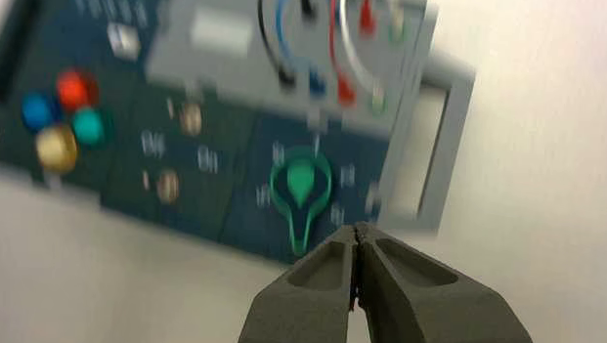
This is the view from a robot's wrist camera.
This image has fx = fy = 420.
the spot at pixel (281, 27) camera distance: 0.323 m
the knob located at (299, 184) vs the spot at pixel (78, 25) closest: the knob located at (299, 184)
more remote of the spot at pixel (229, 268) and the spot at pixel (264, 28): the spot at pixel (229, 268)
depth at the spot at pixel (72, 2): 0.357 m
distance camera to the spot at pixel (582, 210): 0.345 m
